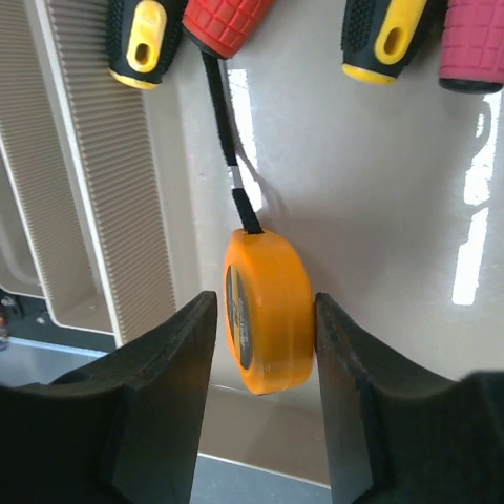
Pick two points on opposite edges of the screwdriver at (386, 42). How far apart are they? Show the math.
Physical size: about 2.3 cm
Edges: (341, 42), (422, 42)
Size in pixels = 422 - 341 = 81 px
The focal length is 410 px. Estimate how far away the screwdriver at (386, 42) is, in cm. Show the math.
Distance from the camera = focal length * physical size / size in pixels = 410 * 2.3 / 81 = 11.6 cm
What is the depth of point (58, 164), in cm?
27.7
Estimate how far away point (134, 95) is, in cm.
16.1
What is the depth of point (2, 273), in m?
0.386
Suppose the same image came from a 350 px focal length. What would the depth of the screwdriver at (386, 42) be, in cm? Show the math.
Distance from the camera = focal length * physical size / size in pixels = 350 * 2.3 / 81 = 9.9 cm
